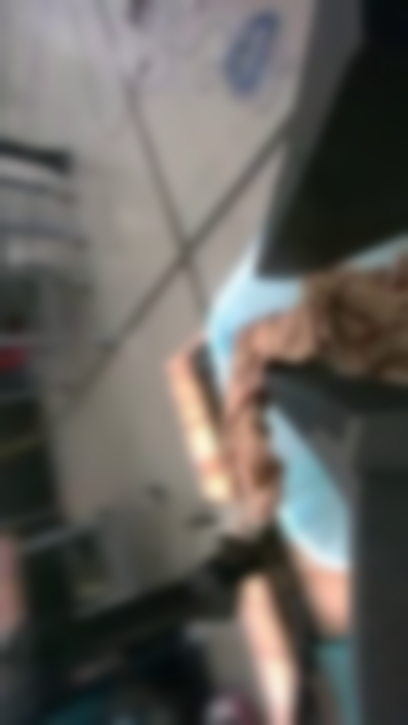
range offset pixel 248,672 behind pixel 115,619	1.40 meters
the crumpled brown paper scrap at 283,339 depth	0.11 meters
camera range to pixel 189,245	2.01 meters
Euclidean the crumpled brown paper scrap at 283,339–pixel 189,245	2.01 meters
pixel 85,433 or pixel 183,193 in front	Pixel 183,193
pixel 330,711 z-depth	0.53 meters
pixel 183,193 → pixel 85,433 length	2.43 meters
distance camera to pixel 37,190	3.19 meters
